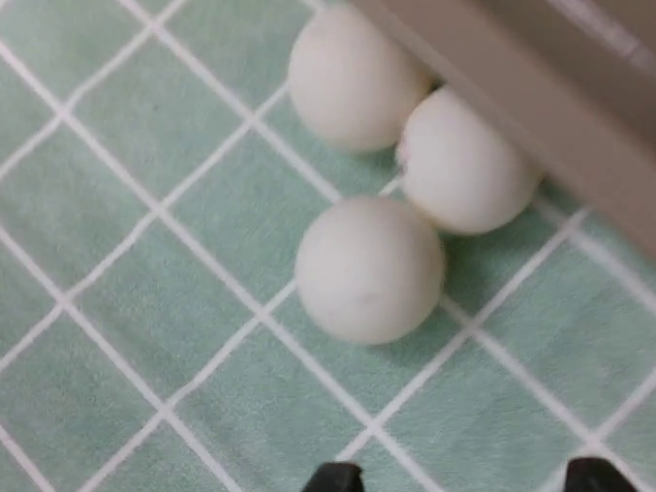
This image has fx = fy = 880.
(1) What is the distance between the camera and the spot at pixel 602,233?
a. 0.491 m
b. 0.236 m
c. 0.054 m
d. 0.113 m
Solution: b
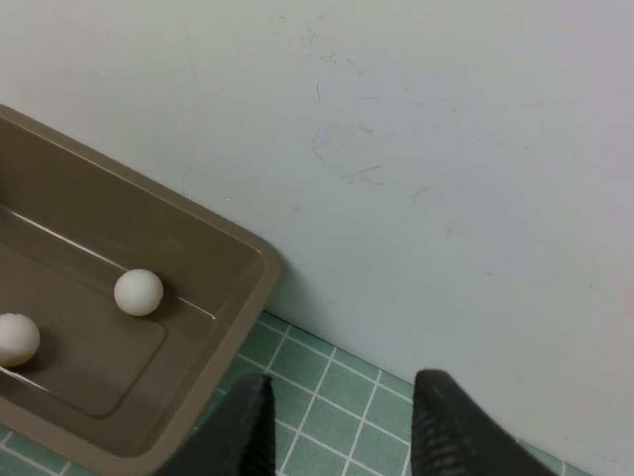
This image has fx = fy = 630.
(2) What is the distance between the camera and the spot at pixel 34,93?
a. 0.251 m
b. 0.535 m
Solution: b
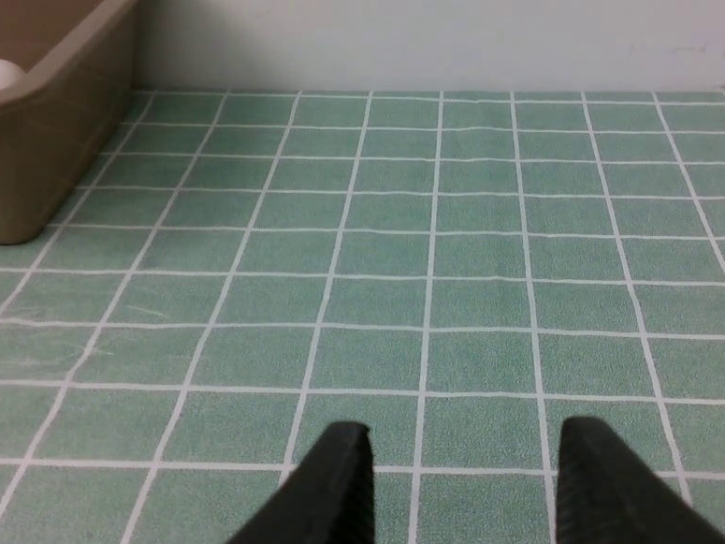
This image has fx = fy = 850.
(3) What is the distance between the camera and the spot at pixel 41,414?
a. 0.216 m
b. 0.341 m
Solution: b
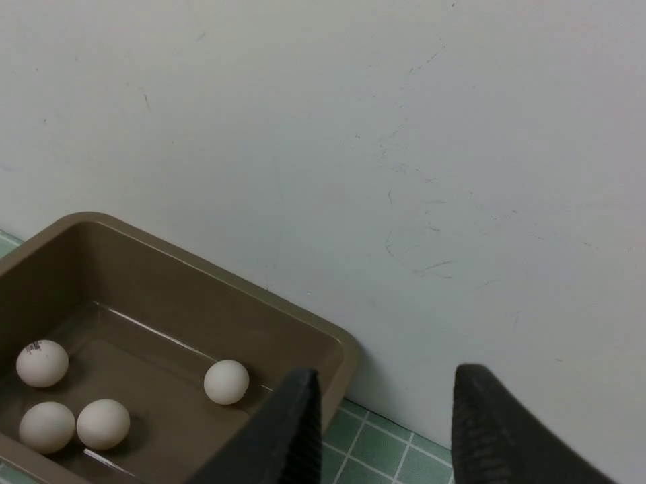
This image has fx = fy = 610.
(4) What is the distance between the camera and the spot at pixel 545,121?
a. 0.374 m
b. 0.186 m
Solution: a
